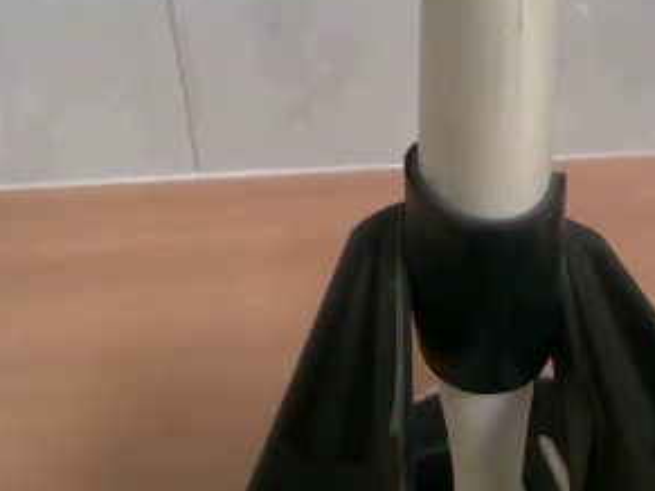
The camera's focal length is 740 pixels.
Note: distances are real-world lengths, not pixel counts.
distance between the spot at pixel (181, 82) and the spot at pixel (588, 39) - 35 centimetres
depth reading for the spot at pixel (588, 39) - 63 centimetres
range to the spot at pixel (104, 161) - 68 centimetres
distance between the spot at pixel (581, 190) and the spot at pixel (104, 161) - 43 centimetres
